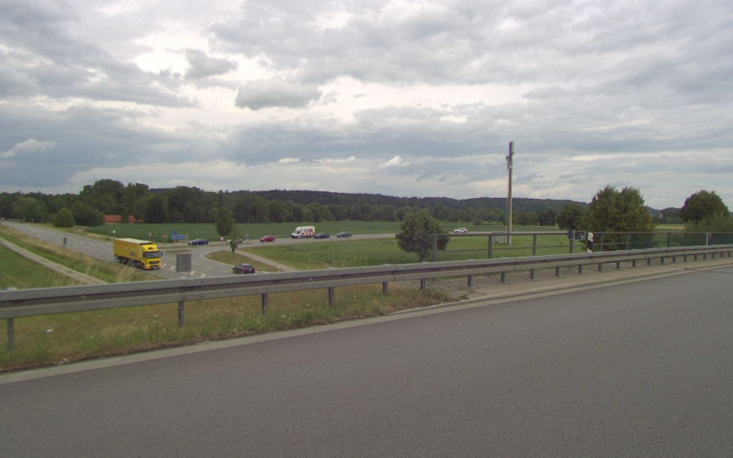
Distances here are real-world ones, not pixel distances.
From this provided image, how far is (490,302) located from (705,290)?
20.0 feet

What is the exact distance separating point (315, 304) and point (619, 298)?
6.49 m

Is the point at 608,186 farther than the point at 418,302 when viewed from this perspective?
Yes

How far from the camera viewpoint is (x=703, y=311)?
928 cm

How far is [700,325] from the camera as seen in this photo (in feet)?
26.3

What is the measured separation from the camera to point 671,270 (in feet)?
56.9

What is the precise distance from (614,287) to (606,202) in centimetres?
5706

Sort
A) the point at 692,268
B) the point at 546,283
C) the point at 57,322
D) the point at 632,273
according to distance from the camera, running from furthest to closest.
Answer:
the point at 692,268 > the point at 632,273 > the point at 546,283 > the point at 57,322

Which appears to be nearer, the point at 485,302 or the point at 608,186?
the point at 485,302

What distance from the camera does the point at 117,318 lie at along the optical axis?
839cm

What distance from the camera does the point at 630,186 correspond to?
62634 mm

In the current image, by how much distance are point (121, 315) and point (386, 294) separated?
185 inches

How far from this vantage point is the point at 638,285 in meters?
13.5

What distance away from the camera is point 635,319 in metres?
8.45

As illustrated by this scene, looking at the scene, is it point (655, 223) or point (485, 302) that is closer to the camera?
point (485, 302)

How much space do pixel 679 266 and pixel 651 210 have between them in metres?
49.0

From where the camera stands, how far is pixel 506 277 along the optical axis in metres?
12.4

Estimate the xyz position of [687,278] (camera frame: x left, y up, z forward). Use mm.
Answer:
(-9527, -1416, 15552)

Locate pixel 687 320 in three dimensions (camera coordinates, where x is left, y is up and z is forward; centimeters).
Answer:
(-519, -142, 847)

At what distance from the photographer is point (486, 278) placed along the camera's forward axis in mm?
13321

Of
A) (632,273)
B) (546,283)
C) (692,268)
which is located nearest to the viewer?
(546,283)

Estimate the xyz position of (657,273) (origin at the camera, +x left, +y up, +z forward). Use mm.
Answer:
(-9196, -1351, 16499)

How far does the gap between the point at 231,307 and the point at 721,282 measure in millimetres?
13263
